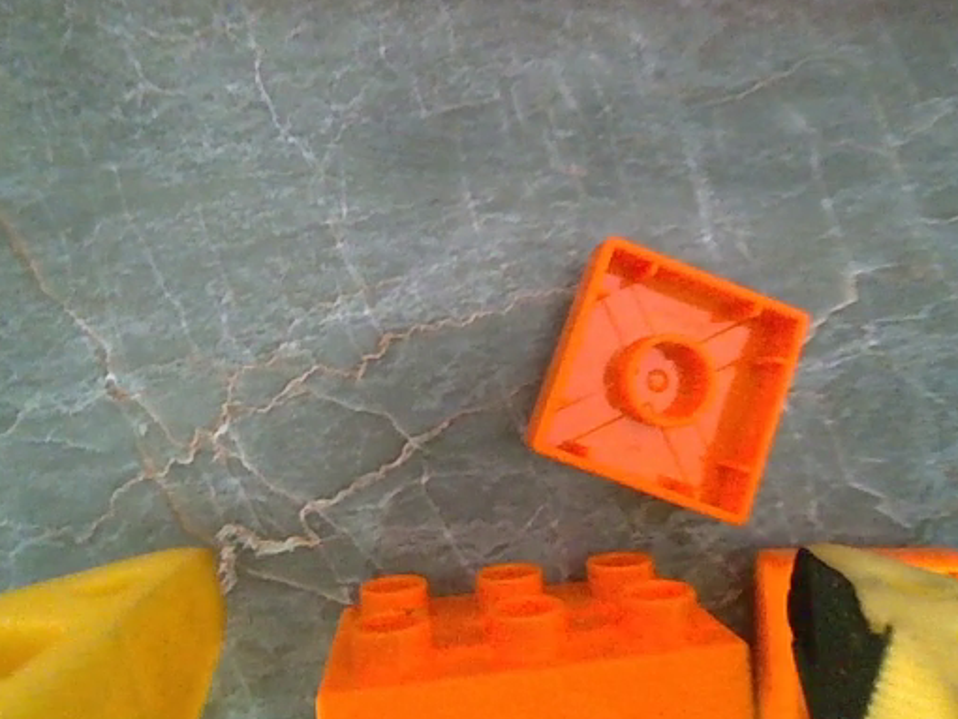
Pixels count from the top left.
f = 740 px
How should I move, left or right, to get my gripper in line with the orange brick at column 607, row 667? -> Right.
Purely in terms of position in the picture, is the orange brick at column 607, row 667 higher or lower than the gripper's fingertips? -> Lower.
